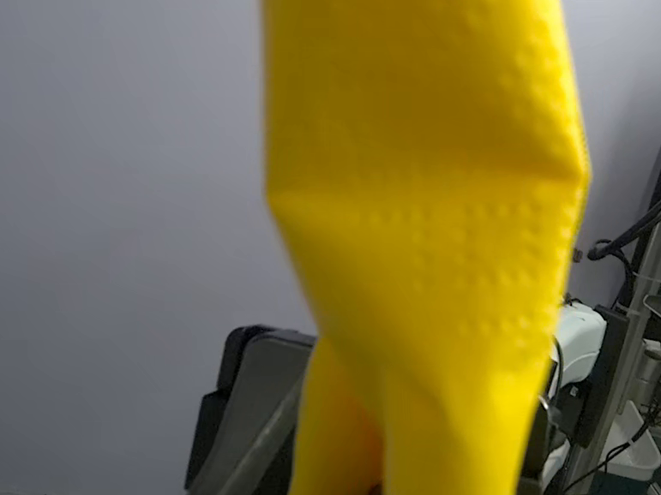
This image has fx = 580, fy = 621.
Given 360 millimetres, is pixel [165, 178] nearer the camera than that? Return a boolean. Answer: False
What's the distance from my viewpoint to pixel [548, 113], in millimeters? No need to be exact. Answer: Approx. 51 millimetres.
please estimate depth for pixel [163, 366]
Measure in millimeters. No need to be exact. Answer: Approx. 747 millimetres.
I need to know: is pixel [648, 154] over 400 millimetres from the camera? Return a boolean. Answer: True
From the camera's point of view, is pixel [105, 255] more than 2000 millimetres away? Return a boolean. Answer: False
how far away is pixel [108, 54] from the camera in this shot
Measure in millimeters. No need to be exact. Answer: Approx. 656 millimetres.
